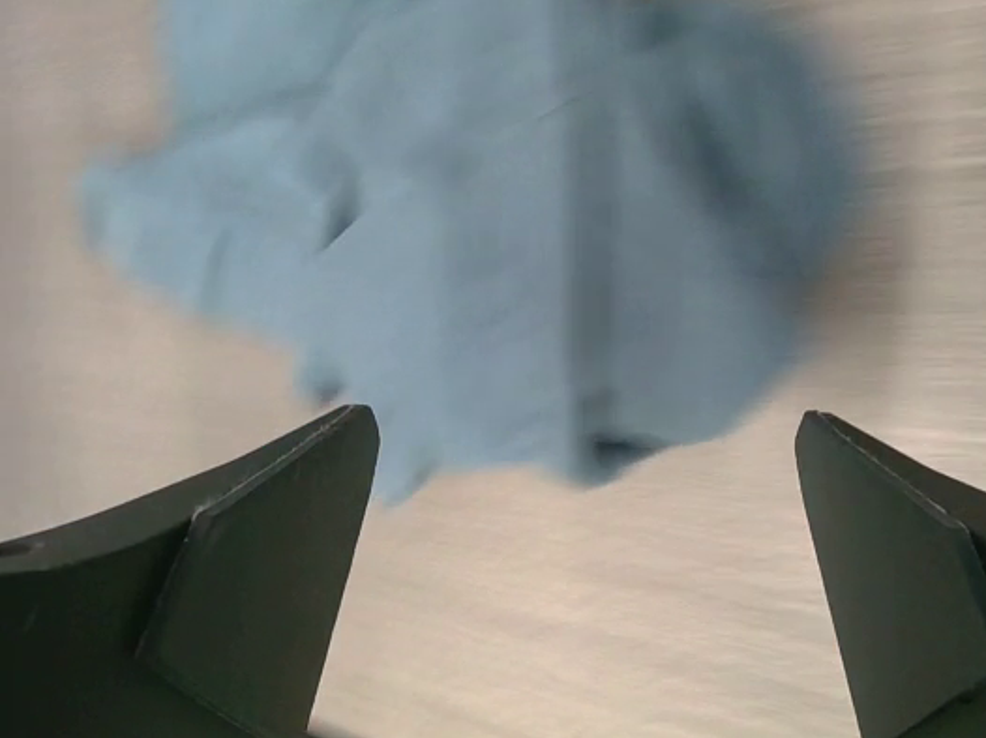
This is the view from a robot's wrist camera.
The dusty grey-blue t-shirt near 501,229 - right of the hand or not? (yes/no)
no
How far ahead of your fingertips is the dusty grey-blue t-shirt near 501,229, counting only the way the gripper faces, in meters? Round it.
0.14
